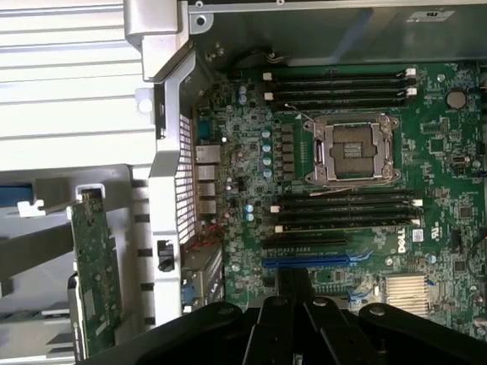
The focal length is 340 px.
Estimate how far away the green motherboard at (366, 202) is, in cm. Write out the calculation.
Physical size ≈ 28.7 cm
Opposite edges: (216, 205), (483, 200)
Size in pixels = √((483 - 216)² + (205 - 200)²) = 267 px
Distance = focal length · physical size / size in pixels = 340 · 28.7 / 267 = 36.5 cm
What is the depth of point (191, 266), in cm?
25.3
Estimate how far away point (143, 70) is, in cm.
20.9
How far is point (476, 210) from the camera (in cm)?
35.8
